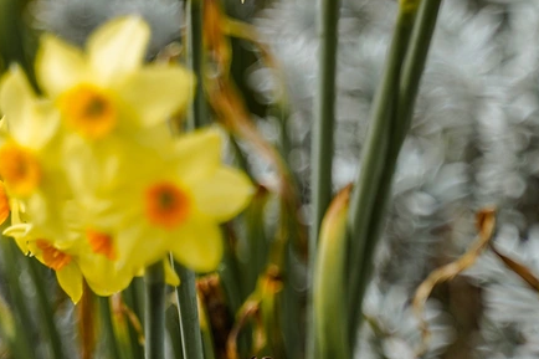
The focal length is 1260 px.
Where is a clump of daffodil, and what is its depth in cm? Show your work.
Position in the image: (106, 164)
Edge pixels: (16, 67), (200, 271)
Size in pixels = √((200 − 16)² + (271 − 67)²) = 275 px
True size ≈ 6.2 cm
Depth = focal length × true size / size in pixels = 1260 × 6.2 / 275 = 28.4 cm
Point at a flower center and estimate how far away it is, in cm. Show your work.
Position in the image: (18, 169)
Edge pixels: (4, 143), (31, 193)
Size in pixels = √((31 − 4)² + (193 − 143)²) = 57 px
True size ≈ 1.3 cm
Depth = focal length × true size / size in pixels = 1260 × 1.3 / 57 = 28.7 cm
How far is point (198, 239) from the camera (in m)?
0.284
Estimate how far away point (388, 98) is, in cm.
40.1
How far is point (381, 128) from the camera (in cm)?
40.9
